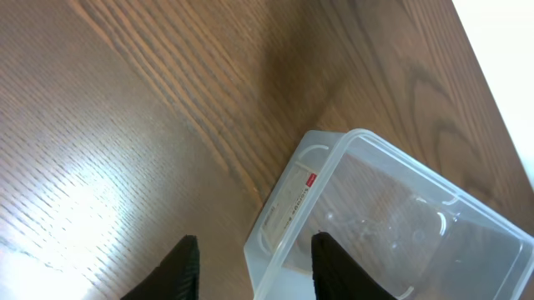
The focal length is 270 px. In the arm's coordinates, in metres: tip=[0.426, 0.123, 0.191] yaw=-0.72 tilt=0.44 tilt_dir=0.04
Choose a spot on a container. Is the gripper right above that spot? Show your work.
Container: pixel (436, 247)
Where the gripper would land: (205, 153)
Offset right in the image ≈ 0.338 m
Offset up in the image ≈ -0.160 m
Image right, in the arm's axes = (cos(yaw), sin(yaw)) = (cos(-0.72), sin(-0.72)) = (0.752, -0.659)
Image up, in the arm's axes = (-sin(yaw), cos(yaw)) = (0.659, 0.752)
Move = offset right * image right + offset up * image up = 0.338 * (0.752, -0.659) + (-0.160) * (0.659, 0.752) = (0.149, -0.343) m
Target = tip + move = (0.426, 0.123) + (0.149, -0.343) = (0.575, -0.220) m
Distance to move = sqrt(0.149^2 + (-0.343)^2) = 0.374 m
Lined up (within 0.02 m)? 0.374 >= 0.02, so no
